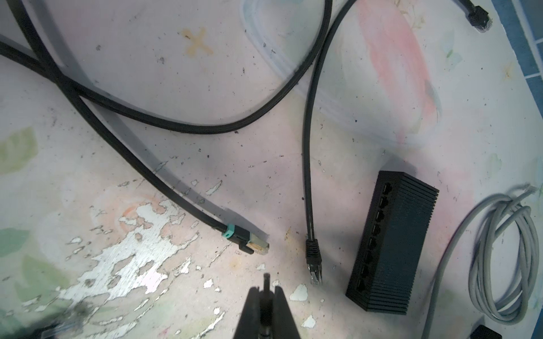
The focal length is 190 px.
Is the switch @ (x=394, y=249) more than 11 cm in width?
no
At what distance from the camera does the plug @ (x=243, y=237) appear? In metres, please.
0.155 m
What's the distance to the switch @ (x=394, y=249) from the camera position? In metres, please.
0.202 m
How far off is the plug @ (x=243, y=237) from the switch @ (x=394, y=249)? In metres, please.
0.164 m
